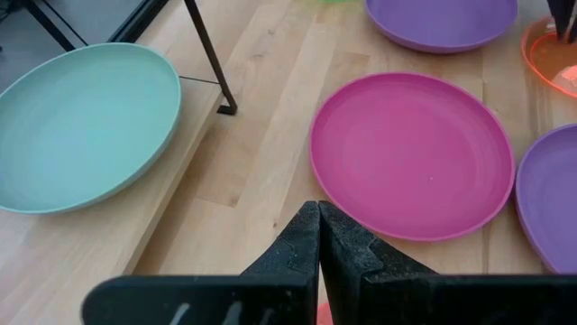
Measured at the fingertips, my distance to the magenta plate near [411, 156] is nine inches.
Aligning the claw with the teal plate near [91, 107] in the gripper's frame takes nine inches left and zero inches up.
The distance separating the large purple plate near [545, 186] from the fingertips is eleven inches.
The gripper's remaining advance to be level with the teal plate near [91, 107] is eight inches.
